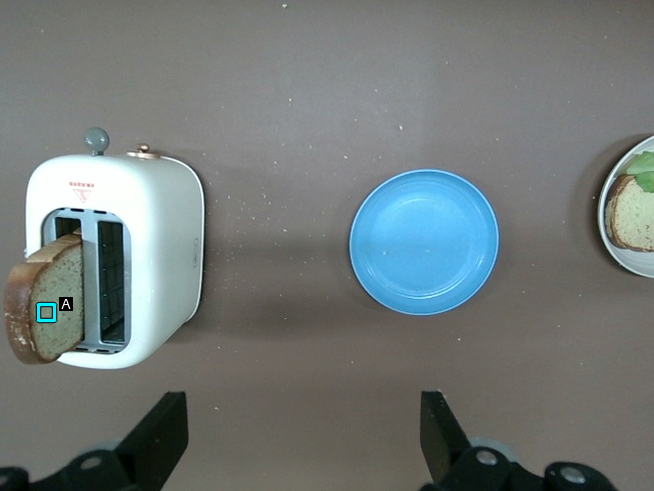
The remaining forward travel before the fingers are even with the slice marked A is 18.2 centimeters.
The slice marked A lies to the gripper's left.
